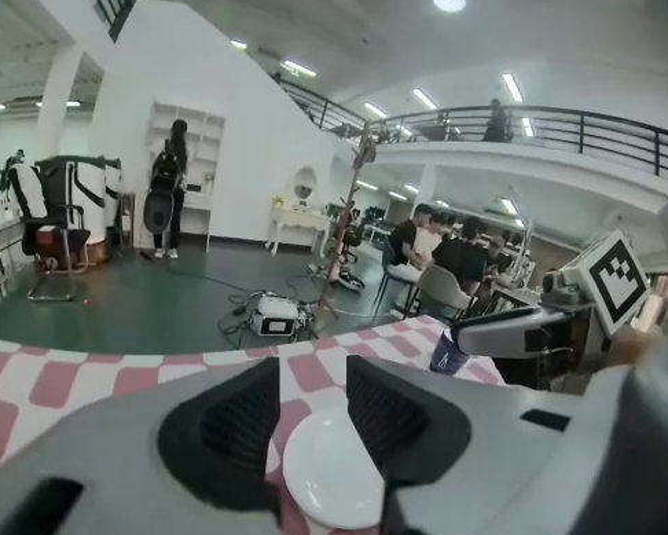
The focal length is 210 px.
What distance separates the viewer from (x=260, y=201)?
127.49 inches

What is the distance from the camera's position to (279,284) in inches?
92.93

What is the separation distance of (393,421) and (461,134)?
5.357 m

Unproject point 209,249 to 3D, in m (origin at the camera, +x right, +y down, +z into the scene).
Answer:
(-1.773, -0.247, 2.656)

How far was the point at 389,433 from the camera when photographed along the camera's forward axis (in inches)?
2.65

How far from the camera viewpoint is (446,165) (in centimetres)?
370.5

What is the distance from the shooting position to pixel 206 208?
2.404m

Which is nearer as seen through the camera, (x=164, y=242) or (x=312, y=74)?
(x=164, y=242)

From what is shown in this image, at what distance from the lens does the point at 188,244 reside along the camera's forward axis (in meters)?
2.596

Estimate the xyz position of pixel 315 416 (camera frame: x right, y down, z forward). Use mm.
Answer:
(-22, 208, 257)

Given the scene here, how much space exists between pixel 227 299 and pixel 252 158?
7.626 feet

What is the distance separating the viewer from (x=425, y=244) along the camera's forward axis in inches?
110.44

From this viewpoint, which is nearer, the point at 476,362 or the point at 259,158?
the point at 476,362

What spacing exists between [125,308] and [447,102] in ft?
27.533

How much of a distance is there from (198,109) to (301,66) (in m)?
5.830

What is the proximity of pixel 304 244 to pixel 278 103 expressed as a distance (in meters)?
2.586

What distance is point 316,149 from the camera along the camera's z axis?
3487 millimetres

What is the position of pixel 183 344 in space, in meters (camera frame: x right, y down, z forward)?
(-0.955, 0.512, 1.102)

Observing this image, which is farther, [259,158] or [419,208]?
[259,158]

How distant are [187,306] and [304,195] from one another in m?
2.863

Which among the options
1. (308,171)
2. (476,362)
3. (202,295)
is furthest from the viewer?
(308,171)

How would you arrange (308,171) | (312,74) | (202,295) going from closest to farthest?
(202,295) → (308,171) → (312,74)

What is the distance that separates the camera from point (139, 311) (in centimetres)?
115.8
